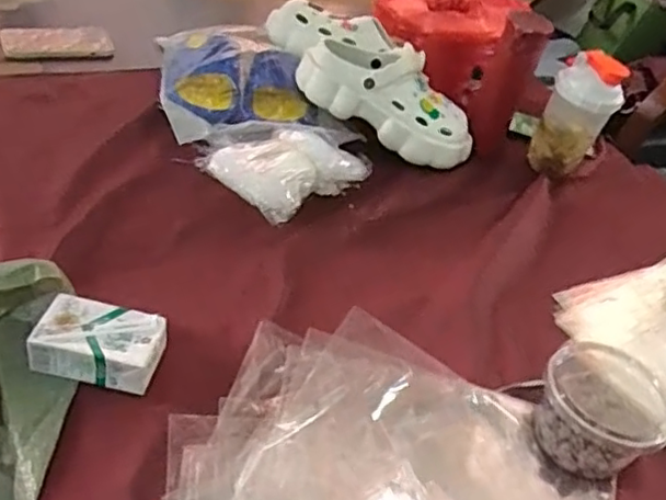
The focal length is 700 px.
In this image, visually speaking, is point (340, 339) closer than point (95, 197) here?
Yes

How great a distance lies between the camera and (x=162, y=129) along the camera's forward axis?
3.001 feet

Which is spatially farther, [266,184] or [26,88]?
[26,88]

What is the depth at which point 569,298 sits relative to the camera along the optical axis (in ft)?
2.685

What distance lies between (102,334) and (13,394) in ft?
0.289

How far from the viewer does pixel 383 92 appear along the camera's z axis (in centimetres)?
93.7

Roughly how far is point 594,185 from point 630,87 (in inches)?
25.68

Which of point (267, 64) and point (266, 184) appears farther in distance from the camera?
point (267, 64)

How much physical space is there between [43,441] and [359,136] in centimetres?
60.7

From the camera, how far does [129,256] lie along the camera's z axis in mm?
759

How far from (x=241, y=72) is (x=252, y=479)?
569 millimetres

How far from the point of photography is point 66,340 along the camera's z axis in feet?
2.028

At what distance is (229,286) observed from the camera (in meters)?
0.750

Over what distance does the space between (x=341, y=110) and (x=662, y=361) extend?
50.4 centimetres

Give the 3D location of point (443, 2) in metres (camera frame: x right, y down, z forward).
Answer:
(0.186, -0.418, 1.174)

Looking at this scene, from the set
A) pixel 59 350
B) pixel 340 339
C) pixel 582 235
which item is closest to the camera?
pixel 59 350

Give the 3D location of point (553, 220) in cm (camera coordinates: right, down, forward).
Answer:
(29.3, -3.9, 93.2)

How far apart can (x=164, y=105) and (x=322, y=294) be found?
366mm

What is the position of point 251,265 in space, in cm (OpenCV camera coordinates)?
(-9.2, 1.7, 78.0)

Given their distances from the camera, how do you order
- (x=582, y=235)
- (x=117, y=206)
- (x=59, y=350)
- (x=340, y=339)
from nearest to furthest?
(x=59, y=350) < (x=340, y=339) < (x=117, y=206) < (x=582, y=235)

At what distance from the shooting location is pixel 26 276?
0.655 meters

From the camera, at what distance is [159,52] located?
1095 mm

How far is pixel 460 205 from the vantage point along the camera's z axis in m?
0.940
